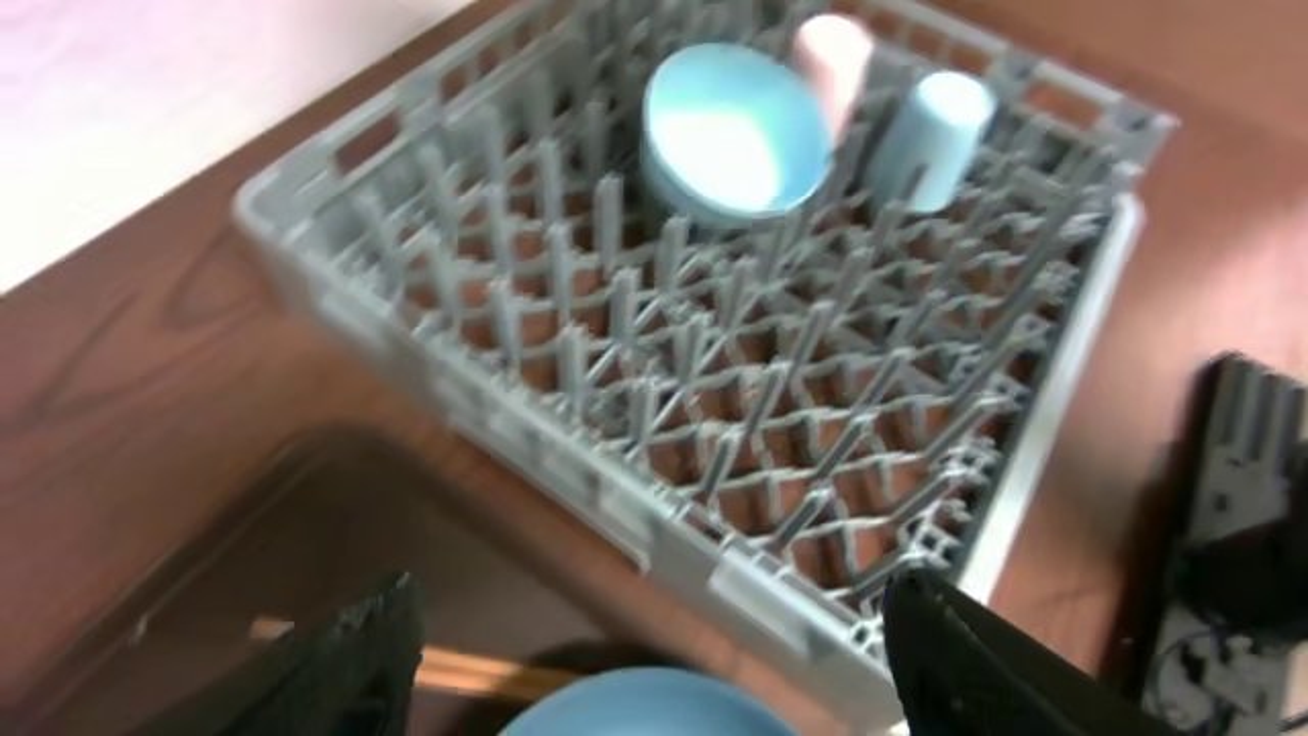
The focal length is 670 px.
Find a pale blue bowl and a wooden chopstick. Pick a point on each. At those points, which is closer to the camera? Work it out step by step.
Pale blue bowl: pixel (730, 133), depth ≈ 43.1 cm
Wooden chopstick: pixel (481, 665), depth ≈ 35.8 cm
Compare the depths: 35.8 < 43.1
Answer: wooden chopstick
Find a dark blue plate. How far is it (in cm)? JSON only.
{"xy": [644, 704], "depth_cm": 33.1}
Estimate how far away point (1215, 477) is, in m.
0.432
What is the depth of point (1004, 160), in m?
0.565
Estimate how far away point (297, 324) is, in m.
0.462
